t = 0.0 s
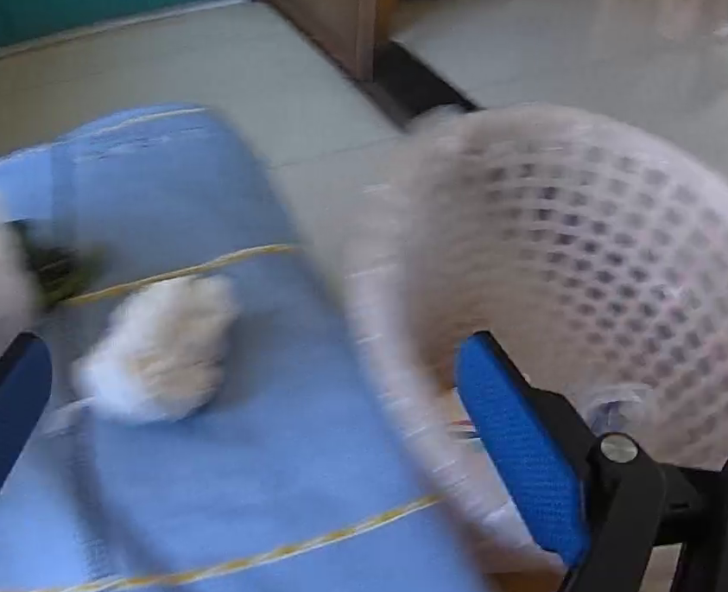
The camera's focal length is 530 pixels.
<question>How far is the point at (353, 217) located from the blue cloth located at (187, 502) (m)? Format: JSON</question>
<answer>{"estimate_m": 0.770}</answer>
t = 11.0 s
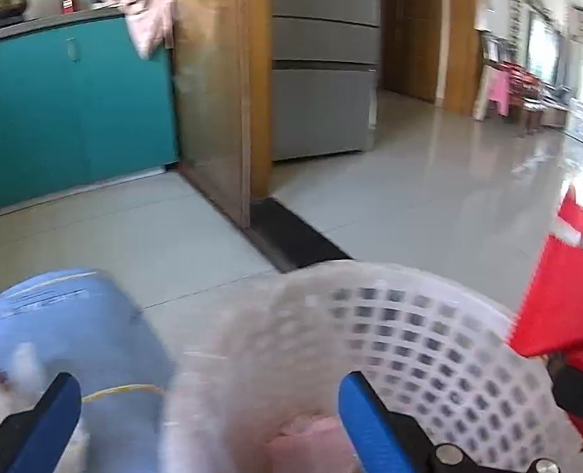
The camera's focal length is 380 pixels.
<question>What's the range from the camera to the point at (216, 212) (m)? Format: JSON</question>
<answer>{"estimate_m": 1.365}</answer>
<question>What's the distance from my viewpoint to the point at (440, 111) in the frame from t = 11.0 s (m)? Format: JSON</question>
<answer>{"estimate_m": 3.722}</answer>
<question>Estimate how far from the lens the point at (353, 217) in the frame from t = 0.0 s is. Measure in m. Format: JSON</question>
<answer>{"estimate_m": 0.941}</answer>
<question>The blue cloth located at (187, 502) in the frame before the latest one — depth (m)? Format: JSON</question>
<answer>{"estimate_m": 0.207}</answer>
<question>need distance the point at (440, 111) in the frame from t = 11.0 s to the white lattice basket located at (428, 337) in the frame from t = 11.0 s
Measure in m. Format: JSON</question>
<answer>{"estimate_m": 3.990}</answer>
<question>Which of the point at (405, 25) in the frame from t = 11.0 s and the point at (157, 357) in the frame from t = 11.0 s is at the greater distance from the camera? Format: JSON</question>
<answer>{"estimate": "point at (405, 25) in the frame from t = 11.0 s"}</answer>
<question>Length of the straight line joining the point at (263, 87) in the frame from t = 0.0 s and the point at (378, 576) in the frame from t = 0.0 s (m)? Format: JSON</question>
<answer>{"estimate_m": 1.176}</answer>
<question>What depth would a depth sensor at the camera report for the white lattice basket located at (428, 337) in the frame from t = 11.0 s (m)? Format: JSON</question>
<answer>{"estimate_m": 0.310}</answer>
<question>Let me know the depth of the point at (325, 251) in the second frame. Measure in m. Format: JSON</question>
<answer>{"estimate_m": 1.182}</answer>
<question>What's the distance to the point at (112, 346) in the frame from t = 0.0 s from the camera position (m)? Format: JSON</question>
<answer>{"estimate_m": 0.201}</answer>
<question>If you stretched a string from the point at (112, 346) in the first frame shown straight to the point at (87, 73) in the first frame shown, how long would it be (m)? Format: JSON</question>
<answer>{"estimate_m": 1.289}</answer>
